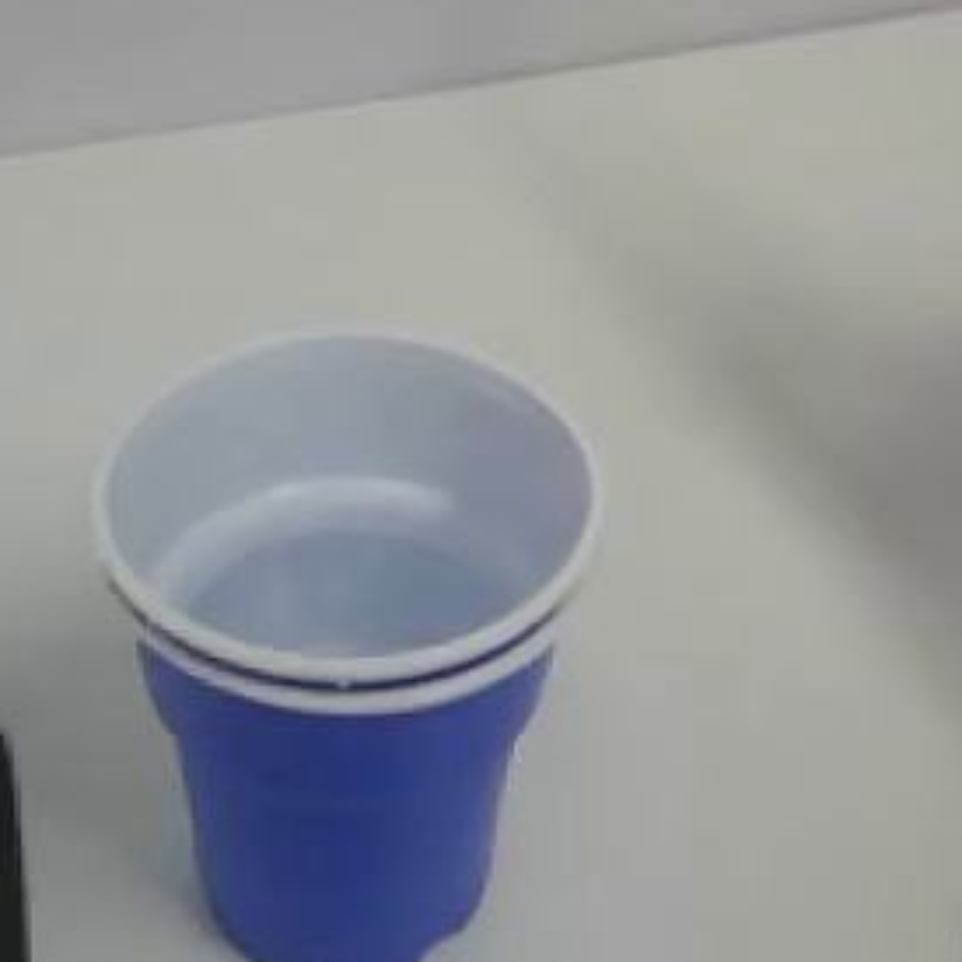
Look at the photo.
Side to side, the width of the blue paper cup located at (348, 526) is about 0.062 m.
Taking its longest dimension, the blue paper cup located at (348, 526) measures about 0.099 m.
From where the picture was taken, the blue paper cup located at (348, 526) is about 0.279 m away.
